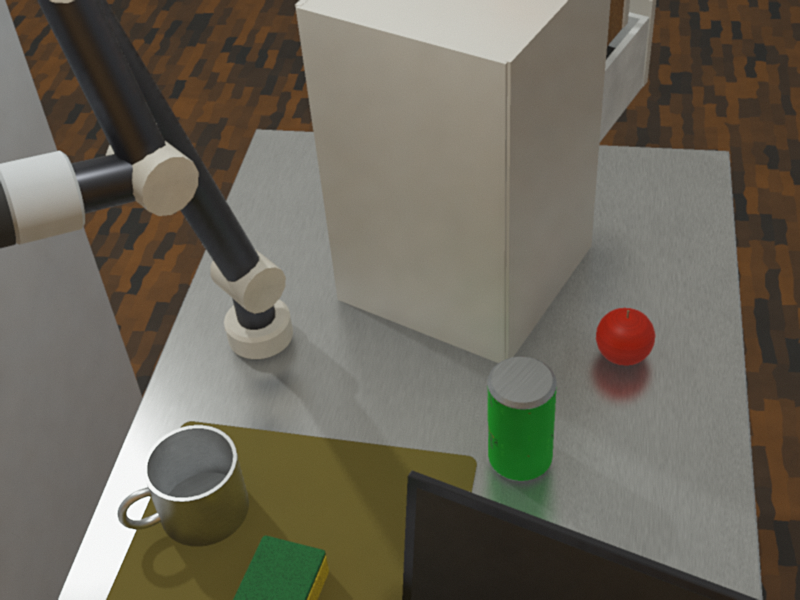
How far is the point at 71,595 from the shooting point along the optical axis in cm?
106.6

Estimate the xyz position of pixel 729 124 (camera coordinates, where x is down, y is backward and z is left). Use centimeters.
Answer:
(-41.9, -265.9, -78.6)

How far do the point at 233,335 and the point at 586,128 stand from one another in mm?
452

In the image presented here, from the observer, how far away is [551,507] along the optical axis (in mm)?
1103

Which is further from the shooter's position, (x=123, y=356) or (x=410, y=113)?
(x=123, y=356)

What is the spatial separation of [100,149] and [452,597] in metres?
2.055

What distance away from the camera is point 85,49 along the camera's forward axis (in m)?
0.901

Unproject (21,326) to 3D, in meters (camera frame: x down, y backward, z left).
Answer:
(0.039, -1.626, 0.552)

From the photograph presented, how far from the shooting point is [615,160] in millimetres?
1489

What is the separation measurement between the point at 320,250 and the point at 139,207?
128.9cm

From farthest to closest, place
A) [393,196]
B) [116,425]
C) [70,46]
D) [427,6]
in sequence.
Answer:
[116,425]
[393,196]
[427,6]
[70,46]

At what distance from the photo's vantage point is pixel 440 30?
1013mm

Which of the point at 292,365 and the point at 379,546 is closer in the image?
the point at 379,546

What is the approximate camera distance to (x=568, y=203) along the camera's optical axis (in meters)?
1.238

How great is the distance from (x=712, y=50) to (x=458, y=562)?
2.275m

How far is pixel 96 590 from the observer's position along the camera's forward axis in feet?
3.506

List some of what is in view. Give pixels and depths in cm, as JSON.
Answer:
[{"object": "mug", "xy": [187, 476], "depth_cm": 114.9}]

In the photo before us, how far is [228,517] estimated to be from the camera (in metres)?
1.084
